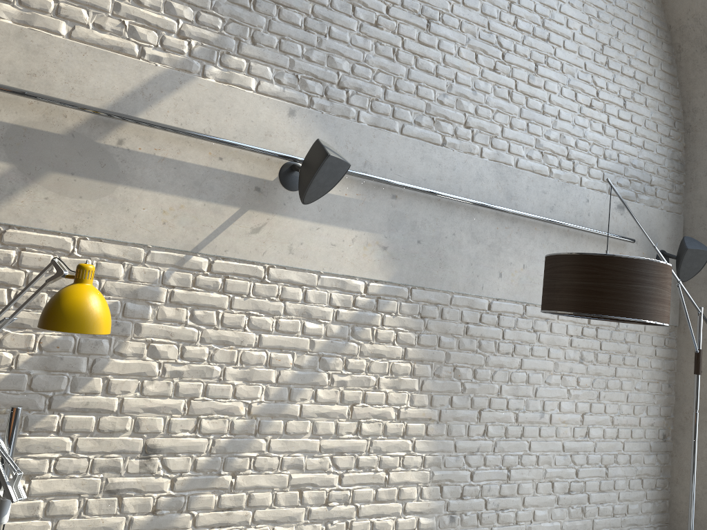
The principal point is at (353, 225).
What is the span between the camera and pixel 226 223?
9.03 feet

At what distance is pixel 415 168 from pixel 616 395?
2.06 meters

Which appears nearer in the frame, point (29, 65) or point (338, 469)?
point (29, 65)

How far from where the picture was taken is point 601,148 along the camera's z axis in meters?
3.99

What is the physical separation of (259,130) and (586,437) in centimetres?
273

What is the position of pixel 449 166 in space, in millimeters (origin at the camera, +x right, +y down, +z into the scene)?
(529, -325, 3381)

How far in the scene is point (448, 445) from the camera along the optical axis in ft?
10.7

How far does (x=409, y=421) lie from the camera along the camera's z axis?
317cm

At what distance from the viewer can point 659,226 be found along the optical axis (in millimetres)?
4236

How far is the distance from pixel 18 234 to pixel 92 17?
3.09 feet

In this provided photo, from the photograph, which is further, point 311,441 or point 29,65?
point 311,441

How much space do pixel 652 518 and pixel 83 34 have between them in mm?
4365

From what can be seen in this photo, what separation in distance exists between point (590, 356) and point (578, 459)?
2.05 ft

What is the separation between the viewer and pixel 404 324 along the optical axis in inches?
125

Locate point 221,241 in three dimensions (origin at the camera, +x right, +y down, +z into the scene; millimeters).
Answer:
(-592, 74, 2735)

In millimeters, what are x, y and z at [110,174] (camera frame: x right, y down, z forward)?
(-1004, -211, 2529)

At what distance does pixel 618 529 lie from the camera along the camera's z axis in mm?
3865

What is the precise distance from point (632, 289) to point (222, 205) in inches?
71.6

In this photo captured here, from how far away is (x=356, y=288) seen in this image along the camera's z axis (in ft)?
10.0

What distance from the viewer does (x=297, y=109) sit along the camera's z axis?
296 centimetres

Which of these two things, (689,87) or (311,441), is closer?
(311,441)

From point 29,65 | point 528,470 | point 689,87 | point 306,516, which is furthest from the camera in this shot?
point 689,87

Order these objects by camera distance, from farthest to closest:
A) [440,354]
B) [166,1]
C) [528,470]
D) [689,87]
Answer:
[689,87] → [528,470] → [440,354] → [166,1]
